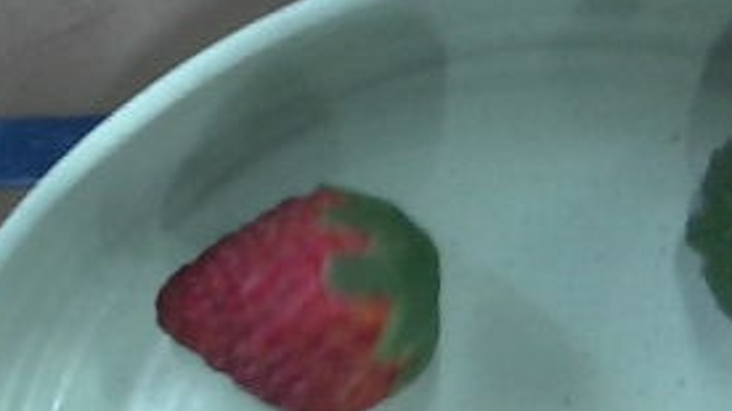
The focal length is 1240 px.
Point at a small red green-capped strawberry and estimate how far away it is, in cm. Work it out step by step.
Location: (314, 303)
Opposite edges: (236, 382), (403, 215)
Span in the image = sqrt((403 - 236)**2 + (382 - 215)**2) = 236 px
Real span ~ 3.3 cm
Distance = focal length * real span / span in the image = 1240 * 3.3 / 236 = 17.3 cm
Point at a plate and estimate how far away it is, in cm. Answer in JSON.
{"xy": [539, 91], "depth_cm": 16.9}
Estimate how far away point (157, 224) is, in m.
0.169
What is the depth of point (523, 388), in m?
0.188
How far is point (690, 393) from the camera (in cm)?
19.0
